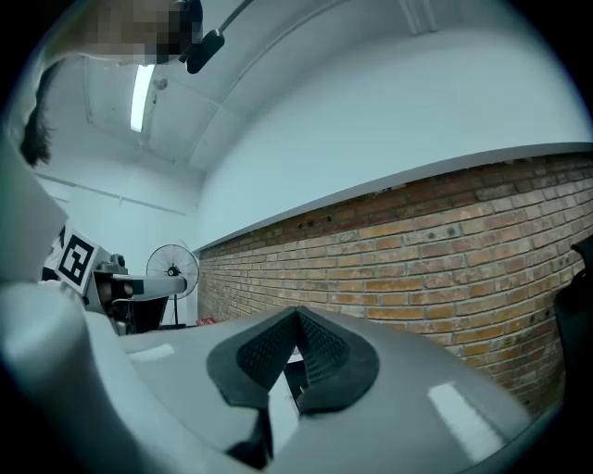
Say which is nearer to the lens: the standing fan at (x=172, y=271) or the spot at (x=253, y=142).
The spot at (x=253, y=142).
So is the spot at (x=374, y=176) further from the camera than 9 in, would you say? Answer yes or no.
Yes.
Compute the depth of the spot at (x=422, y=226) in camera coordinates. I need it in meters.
I'd say 0.467 m.
